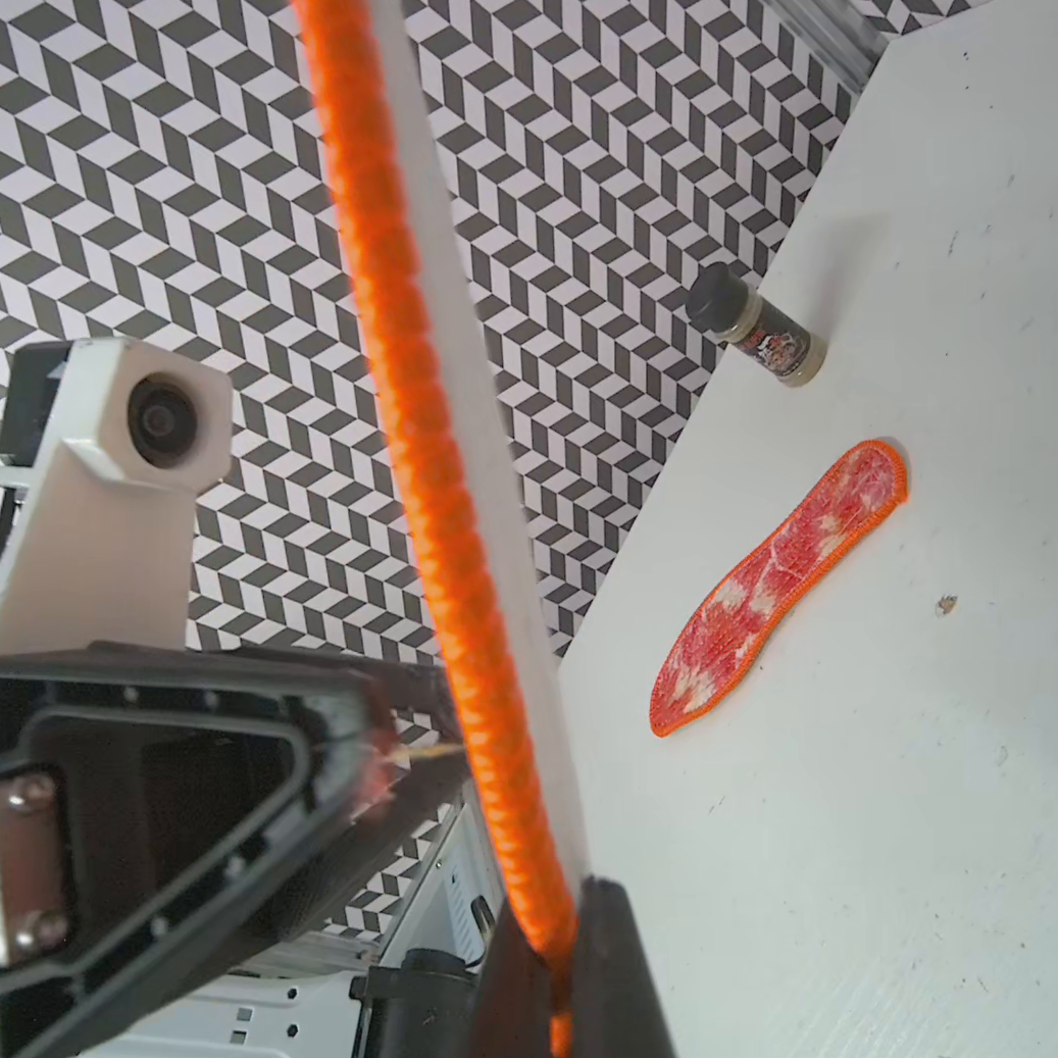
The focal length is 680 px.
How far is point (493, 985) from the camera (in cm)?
6.9
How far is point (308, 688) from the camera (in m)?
0.116
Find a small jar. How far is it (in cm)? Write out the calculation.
Position in the image: (732, 311)
Edge pixels: (694, 283), (820, 366)
Apparent span = √((820 − 694)² + (366 − 283)²) = 151 px
True span ≈ 10.8 cm
Depth = focal length × true span ÷ apparent span = 680 × 10.8 ÷ 151 = 48.6 cm
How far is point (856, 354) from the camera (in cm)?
46.1
